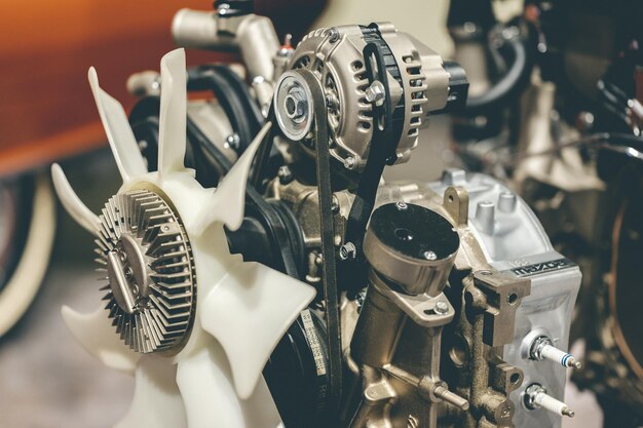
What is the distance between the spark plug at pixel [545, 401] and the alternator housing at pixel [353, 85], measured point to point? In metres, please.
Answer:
approximately 0.327 meters
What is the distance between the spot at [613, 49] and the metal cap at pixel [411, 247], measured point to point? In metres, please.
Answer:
approximately 0.471 meters
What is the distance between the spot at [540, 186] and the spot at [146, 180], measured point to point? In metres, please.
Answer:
approximately 0.604 meters
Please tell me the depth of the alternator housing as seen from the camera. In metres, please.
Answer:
approximately 0.972 meters
